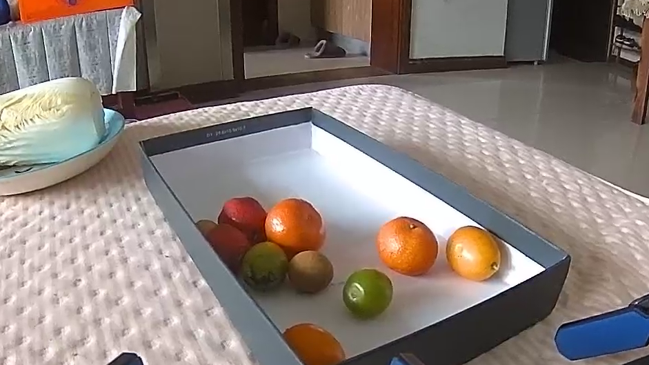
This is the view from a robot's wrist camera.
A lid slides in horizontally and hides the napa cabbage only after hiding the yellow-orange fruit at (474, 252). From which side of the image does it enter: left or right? Right.
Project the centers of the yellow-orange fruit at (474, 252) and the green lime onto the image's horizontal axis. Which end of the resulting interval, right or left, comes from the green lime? Left.
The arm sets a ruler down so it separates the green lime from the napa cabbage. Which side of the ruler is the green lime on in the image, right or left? Right.
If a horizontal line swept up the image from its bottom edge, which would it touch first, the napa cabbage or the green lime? The green lime.
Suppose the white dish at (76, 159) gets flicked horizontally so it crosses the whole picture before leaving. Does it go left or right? Right.
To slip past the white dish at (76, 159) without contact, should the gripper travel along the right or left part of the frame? Right.
